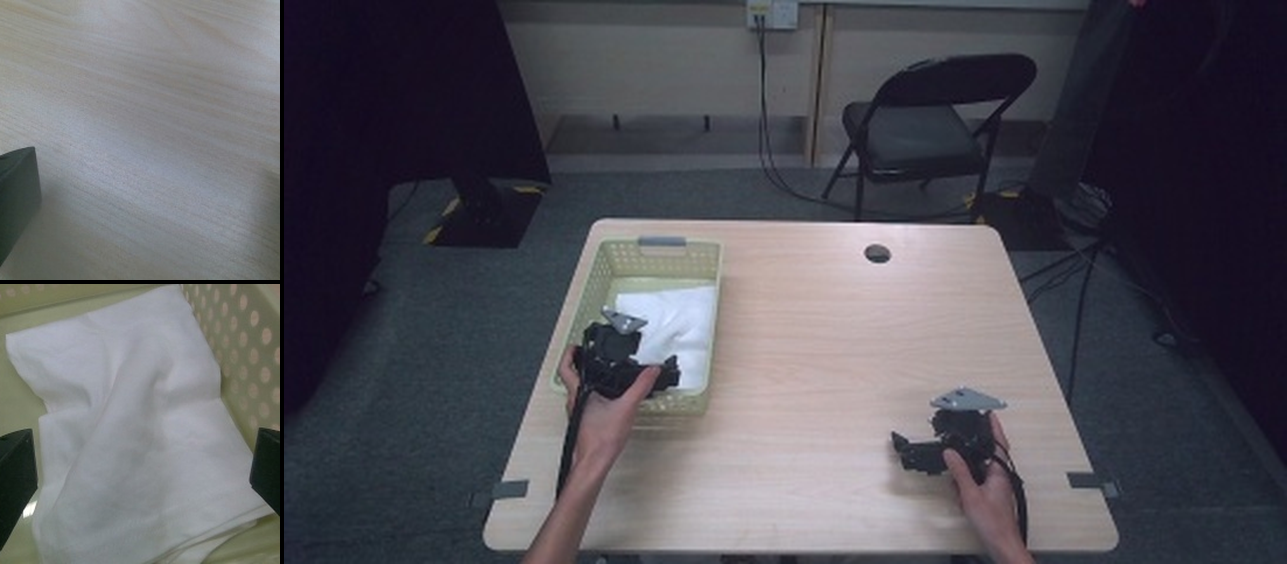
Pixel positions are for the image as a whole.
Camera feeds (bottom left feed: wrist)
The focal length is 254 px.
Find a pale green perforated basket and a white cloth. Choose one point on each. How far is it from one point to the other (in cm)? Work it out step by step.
Pale green perforated basket: at (273, 359), depth ~ 13.9 cm
White cloth: at (133, 442), depth ~ 15.2 cm
Difference across the image ~ 9.0 cm
Depth difference = 15.2 - 13.9 = 1.3 cm
Distance = sqrt(difference across the image**2 + depth difference**2) = sqrt(9.0**2 + 1.3**2) = 9.1 cm
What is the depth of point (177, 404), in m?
0.18
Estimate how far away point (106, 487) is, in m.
0.14
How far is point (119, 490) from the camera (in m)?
0.14
